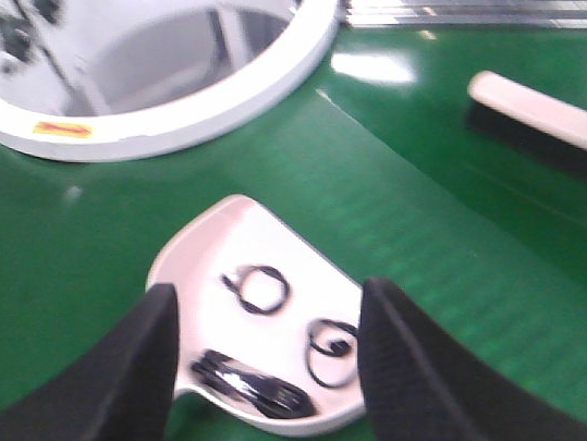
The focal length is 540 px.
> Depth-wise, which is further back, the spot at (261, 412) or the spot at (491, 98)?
spot at (491, 98)
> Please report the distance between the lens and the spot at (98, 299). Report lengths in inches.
20.3
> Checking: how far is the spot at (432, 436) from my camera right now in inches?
3.1
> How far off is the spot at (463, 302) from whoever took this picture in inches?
18.7
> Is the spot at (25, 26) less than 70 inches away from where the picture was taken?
yes
